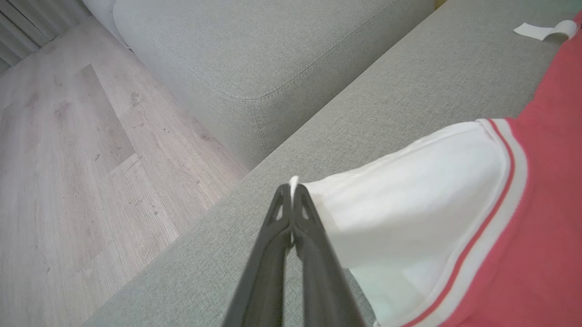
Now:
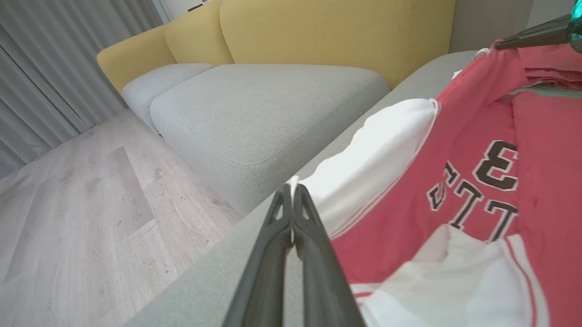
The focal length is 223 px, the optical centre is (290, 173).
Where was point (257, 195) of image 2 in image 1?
[257, 140]
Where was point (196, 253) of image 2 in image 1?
[186, 194]
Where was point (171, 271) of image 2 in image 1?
[160, 213]
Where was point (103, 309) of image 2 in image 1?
[92, 250]
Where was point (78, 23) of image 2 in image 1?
out of view
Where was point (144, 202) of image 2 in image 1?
[122, 133]
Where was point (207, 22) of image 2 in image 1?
out of view
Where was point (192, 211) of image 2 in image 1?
[178, 147]
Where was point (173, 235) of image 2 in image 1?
[159, 174]
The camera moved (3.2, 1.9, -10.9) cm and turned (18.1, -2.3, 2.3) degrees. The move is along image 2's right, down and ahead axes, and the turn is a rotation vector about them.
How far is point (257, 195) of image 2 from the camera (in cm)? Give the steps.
In image 1: (257, 140)
Lens distortion: small
Corrected for the turn = (257, 140) rotated by (-18.1, 2.3, -2.3) degrees = (266, 212)
Shift in y = 212 − 195 = 17 px
Pixels from centre = 212 − 173 = 39 px
Depth = (focal length × move down − pixels from centre × move ahead) / shift = (223 × 1.9 − 39 × (-10.9)) / 17 = (423.7 − (-425.1)) / 17 = 848.8 / 17 = 49.9 cm
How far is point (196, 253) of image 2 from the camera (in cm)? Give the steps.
In image 1: (186, 194)
Lens distortion: small
Corrected for the turn = (186, 194) rotated by (-18.1, 2.3, -2.3) degrees = (191, 273)
Shift in y = 273 − 253 = 20 px
Pixels from centre = 273 − 173 = 100 px
Depth = (focal length × move down − pixels from centre × move ahead) / shift = (223 × 1.9 − 100 × (-10.9)) / 20 = (423.7 − (-1090)) / 20 = 1513.7 / 20 = 75.7 cm
